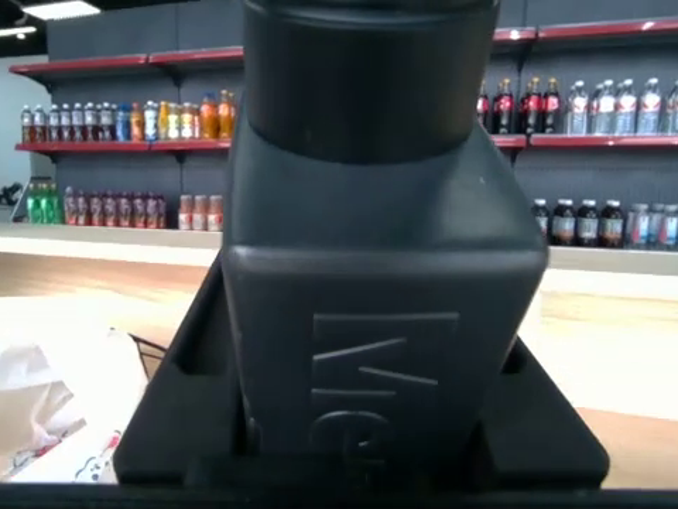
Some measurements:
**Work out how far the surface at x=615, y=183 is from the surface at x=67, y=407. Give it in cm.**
178 cm

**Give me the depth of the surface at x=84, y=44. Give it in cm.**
192 cm

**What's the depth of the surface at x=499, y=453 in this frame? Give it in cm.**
7 cm

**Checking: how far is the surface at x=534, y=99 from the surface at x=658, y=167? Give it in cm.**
47 cm

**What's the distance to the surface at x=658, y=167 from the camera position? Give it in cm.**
165 cm

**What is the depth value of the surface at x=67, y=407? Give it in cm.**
46 cm

